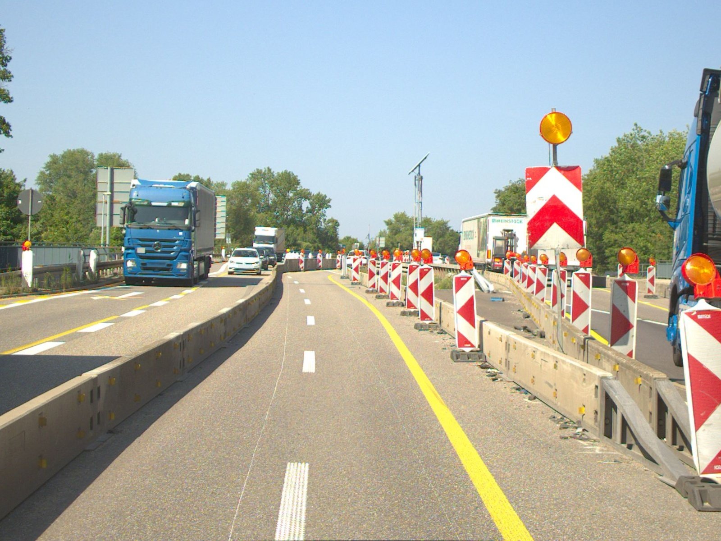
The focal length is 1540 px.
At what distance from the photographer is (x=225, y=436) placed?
41.4 feet

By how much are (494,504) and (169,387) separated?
635cm

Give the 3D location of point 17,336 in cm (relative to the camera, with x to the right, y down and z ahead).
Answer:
(-573, 109, 2583)

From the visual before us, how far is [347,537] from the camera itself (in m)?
8.30

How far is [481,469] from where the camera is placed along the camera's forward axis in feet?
35.7

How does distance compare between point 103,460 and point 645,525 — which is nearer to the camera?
point 645,525

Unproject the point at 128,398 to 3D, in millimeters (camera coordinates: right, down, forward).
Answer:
(-1908, 1047, 12708)

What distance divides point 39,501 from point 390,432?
14.7 ft

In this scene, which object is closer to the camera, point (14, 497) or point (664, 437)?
point (14, 497)

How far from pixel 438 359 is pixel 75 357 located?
4996mm

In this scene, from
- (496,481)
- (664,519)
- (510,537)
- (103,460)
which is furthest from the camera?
(103,460)

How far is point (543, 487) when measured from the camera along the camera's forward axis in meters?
10.1

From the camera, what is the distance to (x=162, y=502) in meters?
9.33

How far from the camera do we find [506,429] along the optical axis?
13.3 metres

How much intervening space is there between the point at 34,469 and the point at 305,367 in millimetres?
11012

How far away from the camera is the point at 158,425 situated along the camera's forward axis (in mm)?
13253

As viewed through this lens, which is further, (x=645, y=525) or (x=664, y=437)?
(x=664, y=437)

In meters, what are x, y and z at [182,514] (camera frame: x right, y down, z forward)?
(-1.03, 1.40, 8.93)

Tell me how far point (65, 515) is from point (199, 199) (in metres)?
49.5

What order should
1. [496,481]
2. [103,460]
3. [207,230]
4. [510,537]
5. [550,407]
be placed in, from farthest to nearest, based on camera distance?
[207,230], [550,407], [103,460], [496,481], [510,537]

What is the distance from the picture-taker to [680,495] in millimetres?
9757

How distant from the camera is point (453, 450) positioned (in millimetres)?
11925

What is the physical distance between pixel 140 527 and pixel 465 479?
2632 mm
